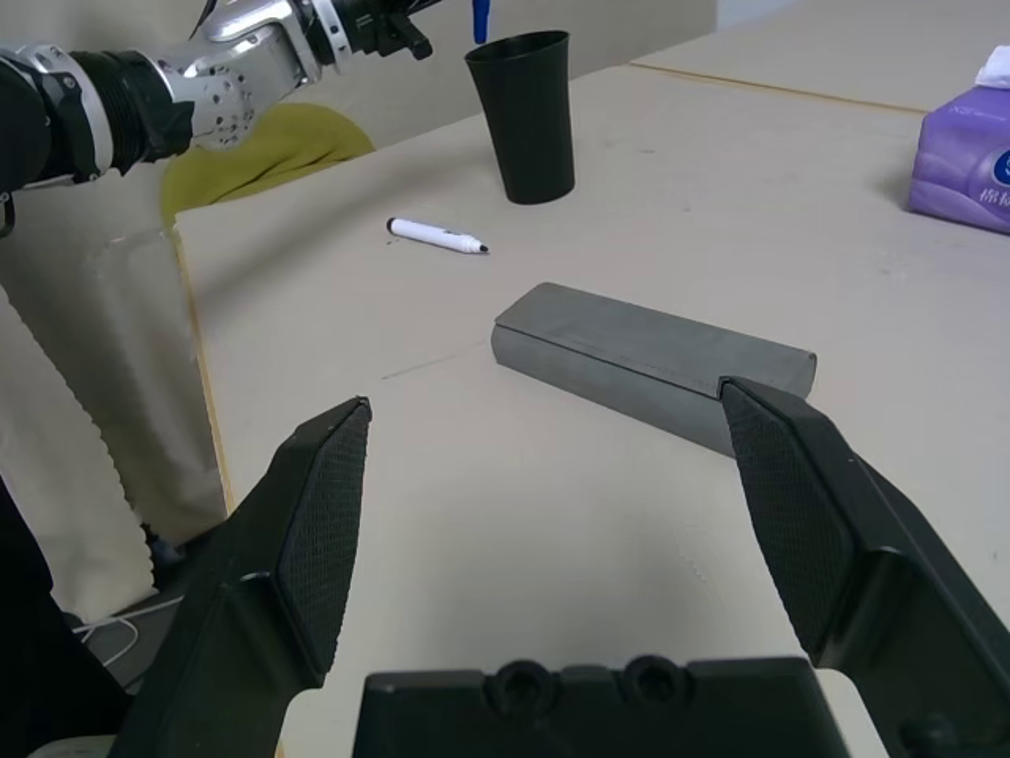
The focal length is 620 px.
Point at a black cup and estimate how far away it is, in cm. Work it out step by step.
Position in the image: (521, 71)
Edge pixels: (514, 37), (555, 199)
Size in the image = √((555 − 514)² + (199 − 37)²) = 167 px
Physical size ≈ 13.2 cm
Distance = focal length × physical size / size in the image = 620 × 13.2 / 167 = 49.0 cm
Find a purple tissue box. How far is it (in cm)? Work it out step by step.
Position in the image: (963, 161)
Edge pixels: (959, 97), (959, 221)
Size in the image = 221 − 97 = 124 px
Physical size ≈ 7.1 cm
Distance = focal length × physical size / size in the image = 620 × 7.1 / 124 = 35.5 cm
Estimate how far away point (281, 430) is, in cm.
35.9
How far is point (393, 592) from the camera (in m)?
0.26
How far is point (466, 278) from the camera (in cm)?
45.2
